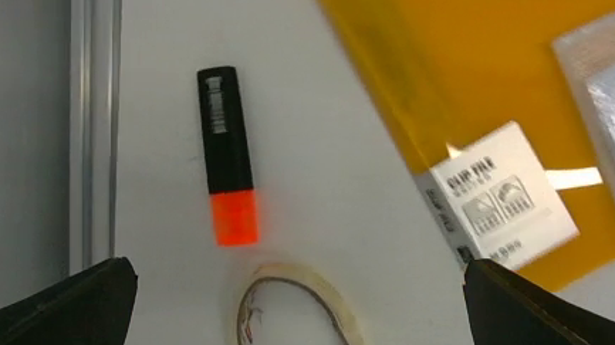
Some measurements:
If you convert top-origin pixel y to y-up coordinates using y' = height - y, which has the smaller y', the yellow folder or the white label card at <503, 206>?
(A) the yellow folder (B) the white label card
B
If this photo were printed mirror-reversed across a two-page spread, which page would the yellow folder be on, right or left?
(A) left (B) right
A
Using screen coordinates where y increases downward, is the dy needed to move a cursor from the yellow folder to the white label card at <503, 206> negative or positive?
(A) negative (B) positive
B
